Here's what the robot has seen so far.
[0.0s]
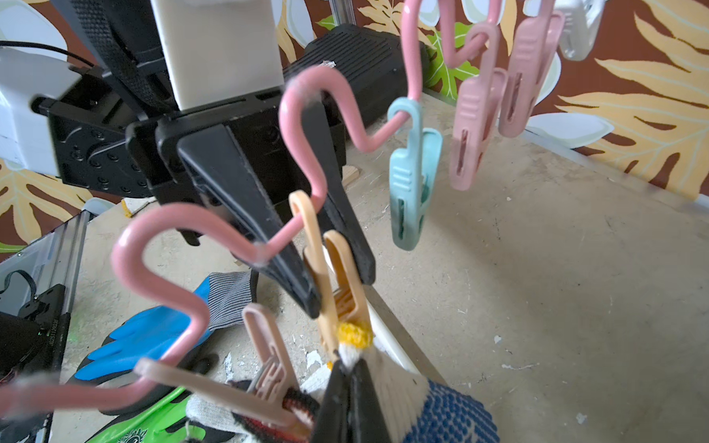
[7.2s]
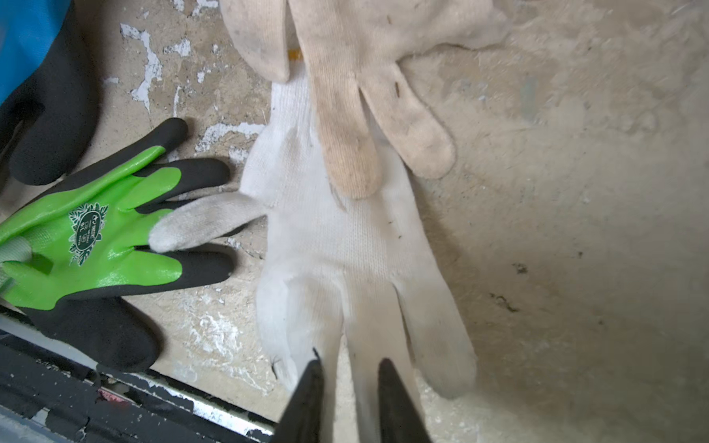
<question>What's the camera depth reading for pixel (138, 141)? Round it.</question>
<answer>18 centimetres</answer>
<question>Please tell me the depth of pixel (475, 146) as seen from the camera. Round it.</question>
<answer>17 centimetres</answer>
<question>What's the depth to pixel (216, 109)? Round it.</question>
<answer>19 centimetres</answer>
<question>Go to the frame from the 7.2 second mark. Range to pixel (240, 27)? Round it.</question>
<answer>15 centimetres</answer>
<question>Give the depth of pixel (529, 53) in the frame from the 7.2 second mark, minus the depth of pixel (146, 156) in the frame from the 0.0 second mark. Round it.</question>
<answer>5 centimetres</answer>
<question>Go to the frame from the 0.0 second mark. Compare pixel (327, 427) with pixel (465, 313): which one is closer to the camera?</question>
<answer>Pixel (327, 427)</answer>
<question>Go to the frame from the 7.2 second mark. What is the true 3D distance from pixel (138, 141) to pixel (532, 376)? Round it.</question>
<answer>29 centimetres</answer>
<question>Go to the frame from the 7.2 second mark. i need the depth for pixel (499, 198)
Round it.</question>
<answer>16 centimetres</answer>
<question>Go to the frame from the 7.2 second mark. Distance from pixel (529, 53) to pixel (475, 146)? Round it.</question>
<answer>6 centimetres</answer>
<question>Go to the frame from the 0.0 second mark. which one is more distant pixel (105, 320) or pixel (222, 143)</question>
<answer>Pixel (105, 320)</answer>
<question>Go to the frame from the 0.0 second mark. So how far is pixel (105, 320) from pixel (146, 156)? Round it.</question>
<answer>42 centimetres</answer>
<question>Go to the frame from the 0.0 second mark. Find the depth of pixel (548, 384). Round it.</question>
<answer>23 centimetres</answer>
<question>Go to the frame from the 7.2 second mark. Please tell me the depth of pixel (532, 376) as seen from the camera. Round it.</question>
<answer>16 centimetres</answer>
